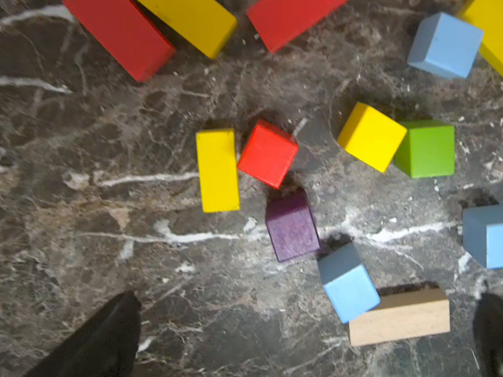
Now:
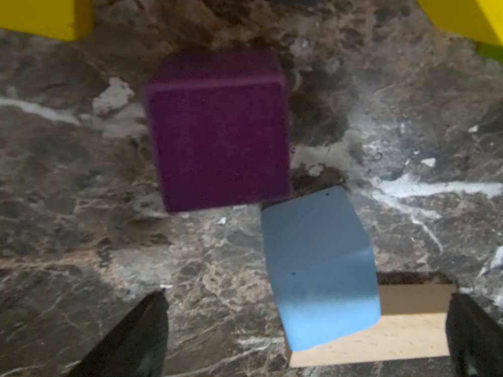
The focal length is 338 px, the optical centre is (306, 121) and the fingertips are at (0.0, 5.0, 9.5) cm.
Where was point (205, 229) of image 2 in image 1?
[294, 276]
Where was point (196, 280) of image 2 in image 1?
[295, 305]
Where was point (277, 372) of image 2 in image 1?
[350, 361]
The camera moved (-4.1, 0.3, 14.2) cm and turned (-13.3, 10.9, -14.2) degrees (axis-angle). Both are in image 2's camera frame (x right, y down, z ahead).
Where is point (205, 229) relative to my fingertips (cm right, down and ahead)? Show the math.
Match in image 1: (294, 276)
Lens distortion: small, but non-square pixels can throw off triangulation
Depth by eye: about 11.5 cm
Right of the camera: about -3.5 cm
Down from the camera: about 3.4 cm
Offset = (right, down, depth) - fingertips = (-3.5, 3.4, 11.5) - (0.0, 5.0, 9.5) = (-3.5, -1.6, 2.0) cm
If I closed now, would that point be between the fingertips? no
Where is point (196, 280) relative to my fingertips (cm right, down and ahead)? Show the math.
Match in image 1: (295, 305)
Lens distortion: small, but non-square pixels can throw off triangulation
Depth by eye: about 12.2 cm
Right of the camera: about -4.0 cm
Down from the camera: about 5.4 cm
Offset = (right, down, depth) - fingertips = (-4.0, 5.4, 12.2) - (0.0, 5.0, 9.5) = (-4.0, 0.4, 2.7) cm
If I closed now, would that point be between the fingertips? no
